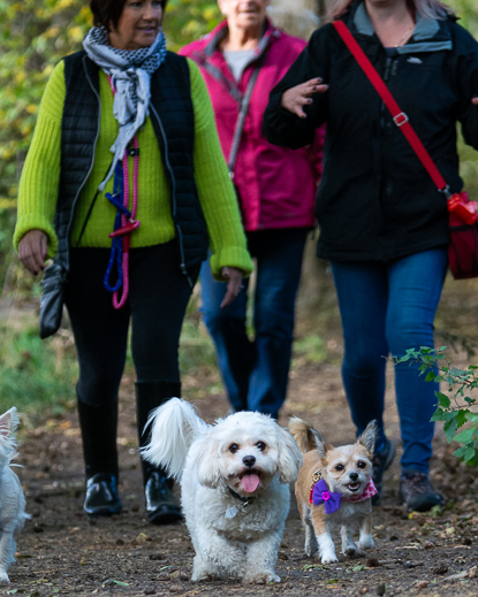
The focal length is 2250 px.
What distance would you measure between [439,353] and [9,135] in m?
13.2

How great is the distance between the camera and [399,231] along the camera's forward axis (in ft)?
34.7

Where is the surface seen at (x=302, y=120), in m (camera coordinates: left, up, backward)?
(-0.31, 0.87, -10.90)

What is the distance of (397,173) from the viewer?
10.6 metres

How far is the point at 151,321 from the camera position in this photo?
10386 mm

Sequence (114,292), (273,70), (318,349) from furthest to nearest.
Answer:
(318,349) → (273,70) → (114,292)

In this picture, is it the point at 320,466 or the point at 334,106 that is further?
the point at 334,106

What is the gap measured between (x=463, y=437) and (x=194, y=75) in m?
3.88

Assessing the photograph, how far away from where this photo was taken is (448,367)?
805 cm

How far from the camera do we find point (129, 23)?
10.5 meters

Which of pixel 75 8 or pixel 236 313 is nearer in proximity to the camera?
pixel 236 313

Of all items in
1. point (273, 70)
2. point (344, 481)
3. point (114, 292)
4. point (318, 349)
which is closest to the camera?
point (344, 481)

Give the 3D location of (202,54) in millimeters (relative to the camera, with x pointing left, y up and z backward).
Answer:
(205, 1358, -12469)

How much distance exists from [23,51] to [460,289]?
12.5 meters

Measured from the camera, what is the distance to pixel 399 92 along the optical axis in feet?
34.7

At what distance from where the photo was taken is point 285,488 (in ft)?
27.4

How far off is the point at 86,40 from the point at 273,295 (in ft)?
7.31

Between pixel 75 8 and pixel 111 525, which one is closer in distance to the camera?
pixel 111 525

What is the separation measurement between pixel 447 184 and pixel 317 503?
2.23 meters

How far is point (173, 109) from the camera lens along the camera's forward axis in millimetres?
10453

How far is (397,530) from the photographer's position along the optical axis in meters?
10.1

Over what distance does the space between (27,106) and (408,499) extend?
9275mm

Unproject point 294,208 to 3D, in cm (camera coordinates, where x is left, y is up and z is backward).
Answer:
(-30, 48, -1203)
